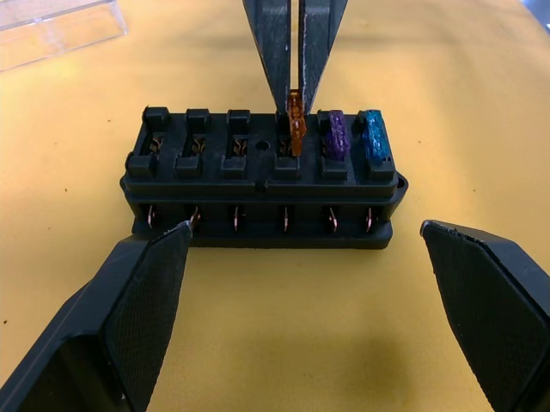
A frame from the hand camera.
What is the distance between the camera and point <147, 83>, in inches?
7.3 in.

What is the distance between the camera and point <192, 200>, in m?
0.114 m.

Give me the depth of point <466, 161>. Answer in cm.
14.7 cm.

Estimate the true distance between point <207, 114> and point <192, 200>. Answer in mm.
33 mm.

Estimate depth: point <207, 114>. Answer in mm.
123 mm.

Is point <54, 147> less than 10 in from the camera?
Yes.

